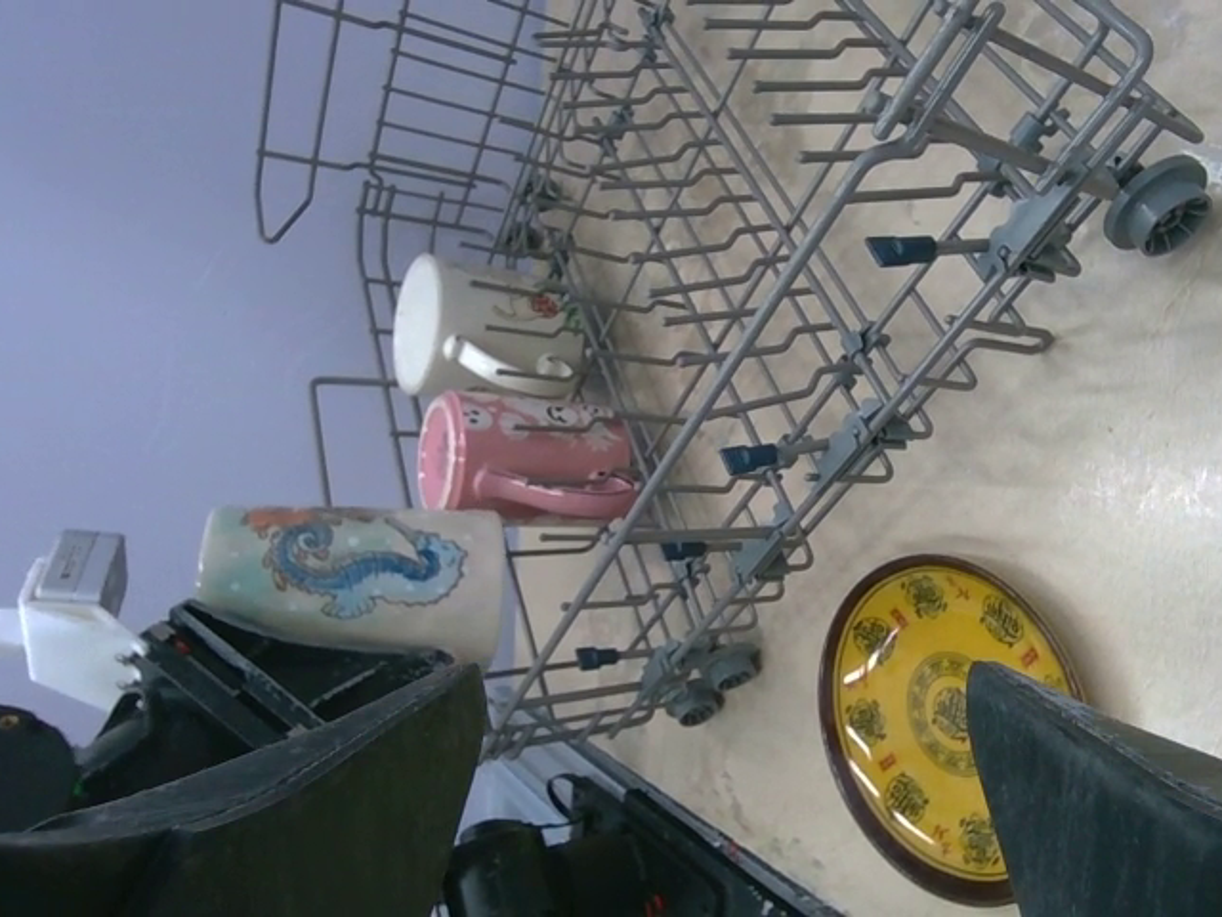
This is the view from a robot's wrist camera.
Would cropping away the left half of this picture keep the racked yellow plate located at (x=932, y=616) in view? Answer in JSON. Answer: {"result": "yes"}
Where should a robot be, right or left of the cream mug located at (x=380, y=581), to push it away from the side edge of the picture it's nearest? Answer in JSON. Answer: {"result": "left"}
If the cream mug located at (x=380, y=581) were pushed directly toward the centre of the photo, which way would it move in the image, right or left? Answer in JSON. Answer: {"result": "right"}
